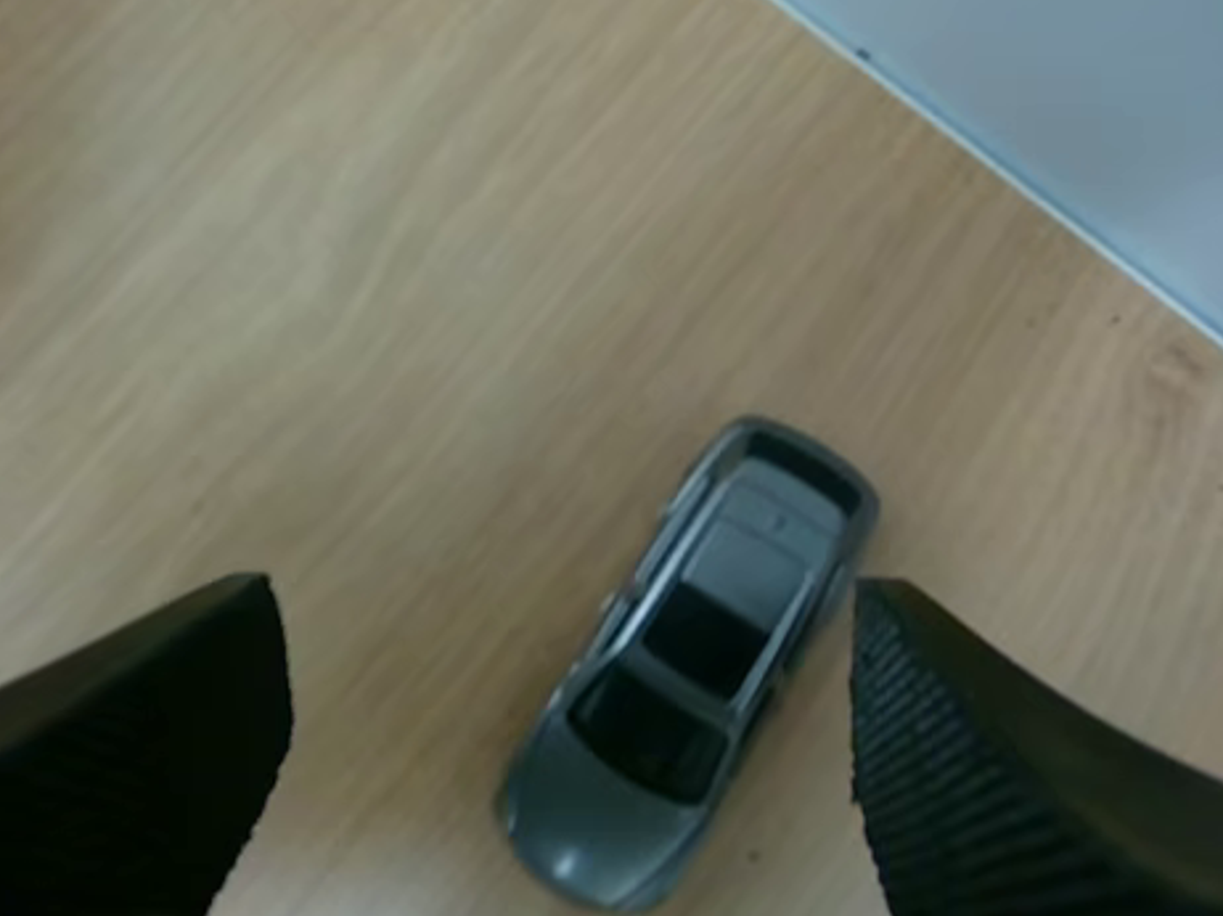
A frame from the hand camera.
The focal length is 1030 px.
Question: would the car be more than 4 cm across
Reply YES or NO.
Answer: NO

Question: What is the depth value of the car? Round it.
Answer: about 13 cm

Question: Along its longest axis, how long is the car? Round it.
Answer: about 7 cm

